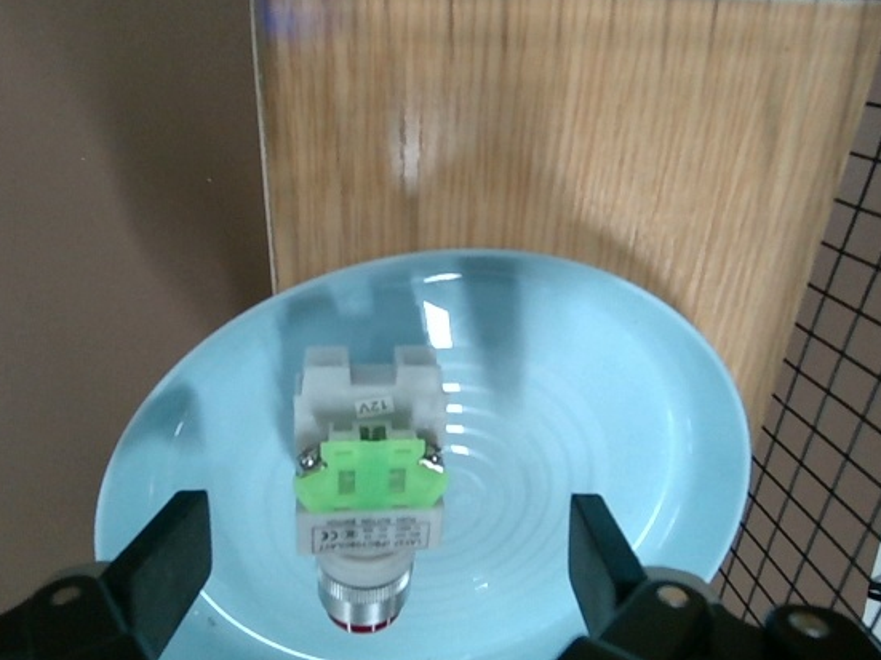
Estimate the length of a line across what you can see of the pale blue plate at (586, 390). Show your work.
Actual size ≈ 17.1 cm
Edge pixels: (112, 461), (749, 461)
Apparent size = 749 − 112 = 637 px
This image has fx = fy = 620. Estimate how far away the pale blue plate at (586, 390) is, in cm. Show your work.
Distance = focal length × actual size / apparent size = 620 × 17.1 / 637 = 16.6 cm
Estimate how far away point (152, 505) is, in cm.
16.5
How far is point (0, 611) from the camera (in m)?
0.392
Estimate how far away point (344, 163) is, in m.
0.148
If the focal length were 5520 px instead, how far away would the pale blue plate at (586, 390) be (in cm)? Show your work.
Distance = focal length × actual size / apparent size = 5520 × 17.1 / 637 = 148.2 cm
